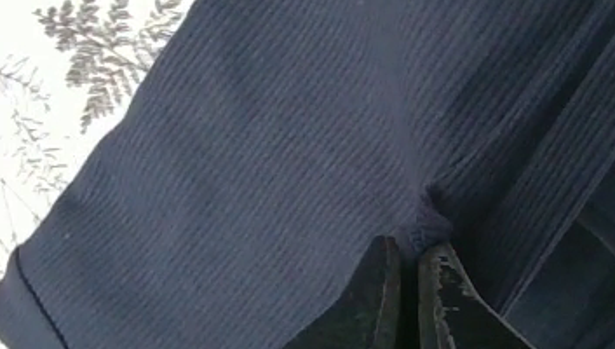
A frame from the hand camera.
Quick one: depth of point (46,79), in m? Close to 0.244 m.
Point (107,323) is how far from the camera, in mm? 235 mm from the camera.
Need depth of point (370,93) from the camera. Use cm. Estimated at 18.8 cm.
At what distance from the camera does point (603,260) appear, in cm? 16.6 cm or so.
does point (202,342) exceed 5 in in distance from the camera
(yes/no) Yes.
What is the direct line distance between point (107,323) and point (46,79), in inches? Best guess: 3.0 in.
